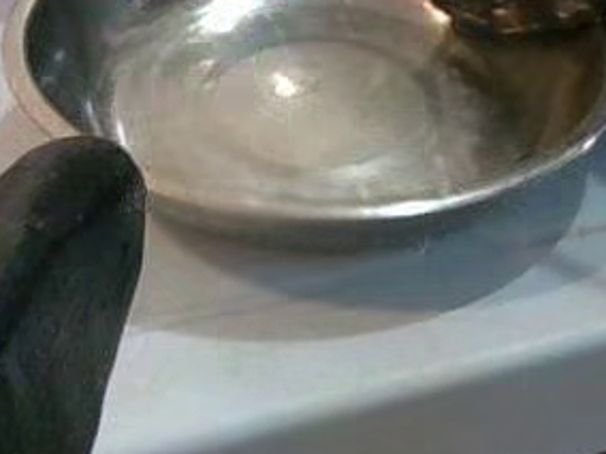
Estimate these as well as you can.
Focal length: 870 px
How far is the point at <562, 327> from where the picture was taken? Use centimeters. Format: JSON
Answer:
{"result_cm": 17.9}
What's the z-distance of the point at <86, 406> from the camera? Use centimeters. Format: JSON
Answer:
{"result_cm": 8.8}
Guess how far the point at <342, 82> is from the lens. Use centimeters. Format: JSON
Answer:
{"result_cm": 26.6}
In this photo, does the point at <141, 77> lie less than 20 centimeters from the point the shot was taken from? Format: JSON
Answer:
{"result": false}
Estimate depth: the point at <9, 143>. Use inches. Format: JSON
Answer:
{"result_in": 9.8}
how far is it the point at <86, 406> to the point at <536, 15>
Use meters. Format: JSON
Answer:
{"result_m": 0.195}
